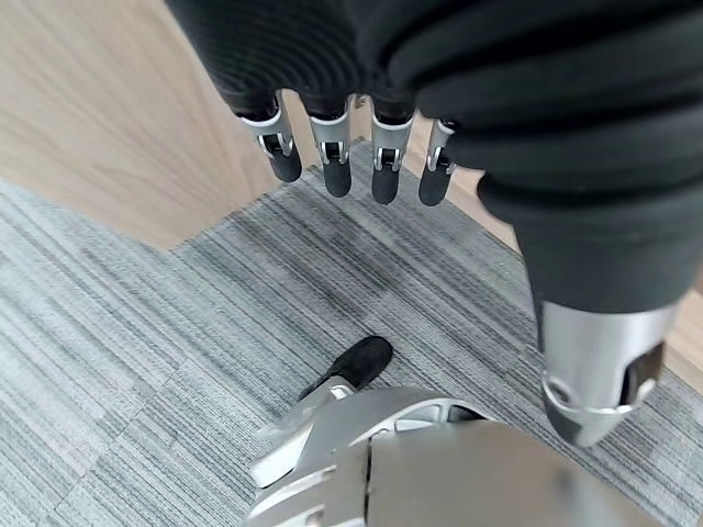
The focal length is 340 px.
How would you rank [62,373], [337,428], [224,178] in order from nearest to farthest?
[337,428], [224,178], [62,373]

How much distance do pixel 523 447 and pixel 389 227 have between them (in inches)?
20.60

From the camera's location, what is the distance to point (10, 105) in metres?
0.244

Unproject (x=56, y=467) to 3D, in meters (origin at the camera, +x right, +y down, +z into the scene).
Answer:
(-0.483, 0.293, 0.544)

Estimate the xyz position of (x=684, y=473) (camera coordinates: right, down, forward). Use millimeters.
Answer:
(552, 324, 578)

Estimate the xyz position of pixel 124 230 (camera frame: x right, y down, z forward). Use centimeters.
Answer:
(-30.7, -7.0, 44.9)

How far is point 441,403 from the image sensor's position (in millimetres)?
168

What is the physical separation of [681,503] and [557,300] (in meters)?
0.804

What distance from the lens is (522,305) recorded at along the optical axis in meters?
0.608

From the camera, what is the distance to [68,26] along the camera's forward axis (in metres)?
0.224

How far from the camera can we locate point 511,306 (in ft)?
1.993

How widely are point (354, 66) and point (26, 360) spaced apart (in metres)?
0.756

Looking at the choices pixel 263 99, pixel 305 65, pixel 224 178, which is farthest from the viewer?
pixel 224 178

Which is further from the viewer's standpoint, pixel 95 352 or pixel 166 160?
pixel 95 352

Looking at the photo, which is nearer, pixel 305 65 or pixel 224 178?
pixel 305 65

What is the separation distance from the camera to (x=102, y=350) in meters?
0.572

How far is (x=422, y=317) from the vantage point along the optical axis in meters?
0.599

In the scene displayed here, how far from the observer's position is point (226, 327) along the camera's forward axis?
0.585 meters

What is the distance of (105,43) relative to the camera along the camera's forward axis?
247 mm

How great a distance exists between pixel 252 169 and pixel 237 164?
0.106 ft

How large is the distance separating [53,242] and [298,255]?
16.65 inches

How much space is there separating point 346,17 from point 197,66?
0.318 m

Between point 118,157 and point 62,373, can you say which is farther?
point 62,373
